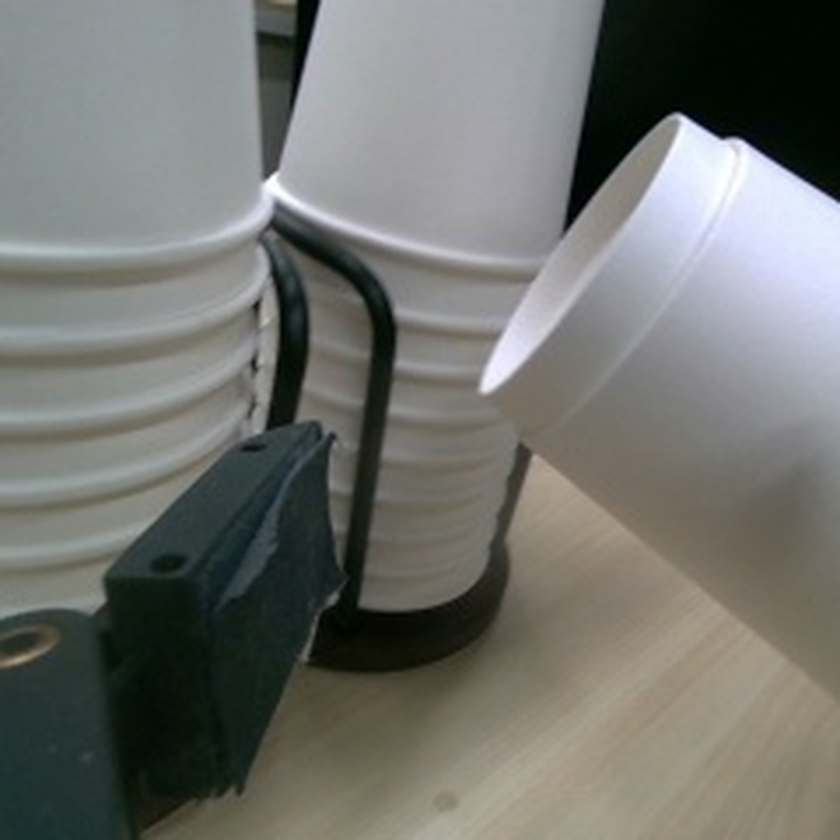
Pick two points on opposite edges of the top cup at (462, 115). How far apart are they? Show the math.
Real size ≈ 7.1 cm
Edges: (302, 87), (575, 136)
Size in pixels = √((575 − 302)² + (136 − 87)²) = 277 px
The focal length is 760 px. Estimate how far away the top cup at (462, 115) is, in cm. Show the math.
Depth = focal length × real size / size in pixels = 760 × 7.1 / 277 = 19.5 cm
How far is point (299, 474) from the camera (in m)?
0.089
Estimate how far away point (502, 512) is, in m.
0.268
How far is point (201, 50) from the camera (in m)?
0.121
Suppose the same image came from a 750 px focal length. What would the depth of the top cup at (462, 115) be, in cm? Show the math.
Depth = focal length × real size / size in pixels = 750 × 7.1 / 277 = 19.2 cm
